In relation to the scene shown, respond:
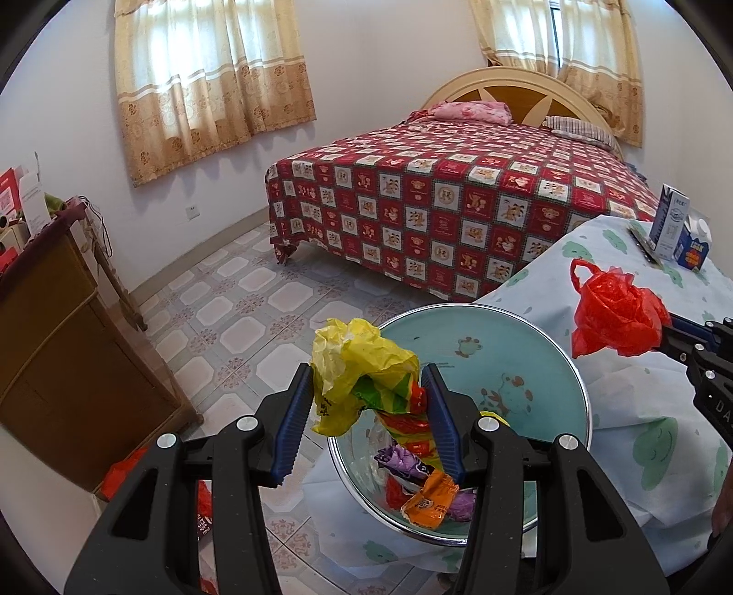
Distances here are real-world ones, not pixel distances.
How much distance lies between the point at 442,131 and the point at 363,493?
1.75 m

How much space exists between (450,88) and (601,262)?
264.1cm

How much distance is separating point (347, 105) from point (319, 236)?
6.222 feet

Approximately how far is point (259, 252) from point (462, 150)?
135.5 centimetres

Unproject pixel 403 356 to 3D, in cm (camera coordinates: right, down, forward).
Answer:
(1.3, 2.0, 10.1)

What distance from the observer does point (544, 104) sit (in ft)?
5.23

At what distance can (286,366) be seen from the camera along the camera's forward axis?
1.00 m

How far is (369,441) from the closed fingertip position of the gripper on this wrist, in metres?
0.22

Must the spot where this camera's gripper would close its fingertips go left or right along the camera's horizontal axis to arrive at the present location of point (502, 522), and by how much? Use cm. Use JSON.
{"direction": "right", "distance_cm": 2.8}

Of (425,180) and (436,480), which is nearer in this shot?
(436,480)

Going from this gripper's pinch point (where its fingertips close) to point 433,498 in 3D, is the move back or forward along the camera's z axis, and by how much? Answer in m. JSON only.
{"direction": "forward", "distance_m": 0.068}

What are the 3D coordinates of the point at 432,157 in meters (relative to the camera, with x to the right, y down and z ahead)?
(0.204, -0.450, 0.786)

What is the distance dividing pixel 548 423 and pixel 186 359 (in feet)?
4.29

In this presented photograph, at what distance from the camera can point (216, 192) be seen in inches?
66.70

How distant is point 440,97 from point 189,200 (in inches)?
92.51

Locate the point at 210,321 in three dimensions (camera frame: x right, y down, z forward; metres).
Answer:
(-0.775, 0.098, 1.249)

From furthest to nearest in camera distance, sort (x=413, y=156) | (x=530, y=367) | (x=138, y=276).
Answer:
(x=138, y=276), (x=413, y=156), (x=530, y=367)

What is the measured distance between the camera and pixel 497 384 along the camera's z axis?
1.005ft

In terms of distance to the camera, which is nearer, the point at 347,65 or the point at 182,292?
the point at 182,292

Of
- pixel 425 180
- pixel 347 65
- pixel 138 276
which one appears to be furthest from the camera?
pixel 347 65

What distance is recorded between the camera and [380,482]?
0.897 ft

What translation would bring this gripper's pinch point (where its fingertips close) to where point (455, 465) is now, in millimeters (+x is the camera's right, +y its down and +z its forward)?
(24, 9, -67)

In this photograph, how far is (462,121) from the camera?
1.77m

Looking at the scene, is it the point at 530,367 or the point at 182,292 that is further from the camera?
the point at 182,292

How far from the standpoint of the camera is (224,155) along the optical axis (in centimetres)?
161.6

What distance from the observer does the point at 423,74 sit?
2.07 meters

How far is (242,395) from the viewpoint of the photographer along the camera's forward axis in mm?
914
